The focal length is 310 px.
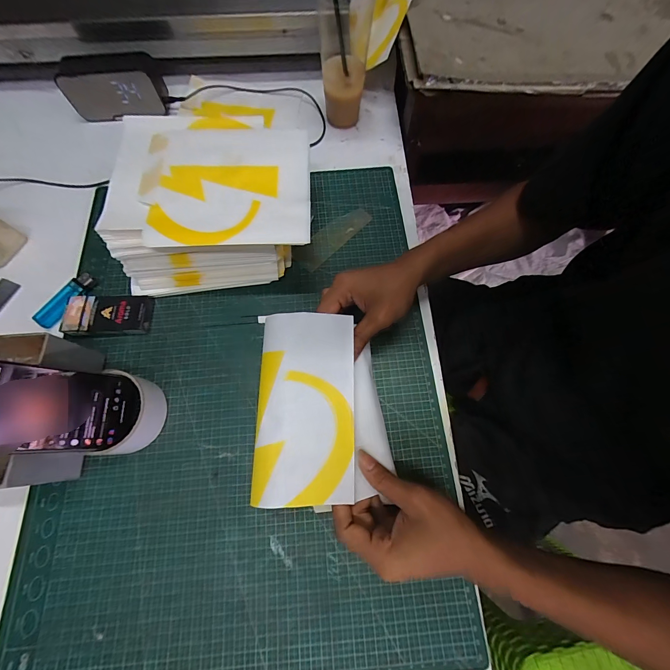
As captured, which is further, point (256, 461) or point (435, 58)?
point (435, 58)

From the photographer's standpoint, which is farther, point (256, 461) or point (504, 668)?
point (504, 668)

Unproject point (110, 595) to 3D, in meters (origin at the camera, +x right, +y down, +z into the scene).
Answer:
(-0.216, 0.251, 0.303)

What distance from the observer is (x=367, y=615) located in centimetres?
29.4

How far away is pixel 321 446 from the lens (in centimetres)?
28.4

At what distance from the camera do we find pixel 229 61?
1.767 ft

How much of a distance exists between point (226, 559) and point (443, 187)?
3.355 ft

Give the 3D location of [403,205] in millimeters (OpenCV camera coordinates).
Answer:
(100, -189, 458)

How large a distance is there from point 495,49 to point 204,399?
619 mm

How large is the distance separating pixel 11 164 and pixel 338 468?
2.313ft

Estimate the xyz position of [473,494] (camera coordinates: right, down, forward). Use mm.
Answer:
(174, 200, 393)

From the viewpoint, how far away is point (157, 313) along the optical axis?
1.330 ft

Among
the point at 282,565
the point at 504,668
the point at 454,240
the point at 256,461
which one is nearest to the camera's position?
the point at 256,461

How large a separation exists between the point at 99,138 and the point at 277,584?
0.68 m

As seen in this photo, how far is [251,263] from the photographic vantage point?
39.3cm

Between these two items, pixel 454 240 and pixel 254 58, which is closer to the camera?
pixel 454 240

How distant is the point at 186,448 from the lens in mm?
348

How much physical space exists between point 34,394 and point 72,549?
16.6 centimetres

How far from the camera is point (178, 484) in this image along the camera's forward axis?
1.102 feet

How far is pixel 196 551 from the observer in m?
0.31

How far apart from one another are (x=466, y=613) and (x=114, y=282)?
1.799 feet

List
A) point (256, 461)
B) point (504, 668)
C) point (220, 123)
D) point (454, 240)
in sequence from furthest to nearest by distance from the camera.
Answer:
point (504, 668)
point (220, 123)
point (454, 240)
point (256, 461)

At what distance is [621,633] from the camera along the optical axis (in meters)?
0.24
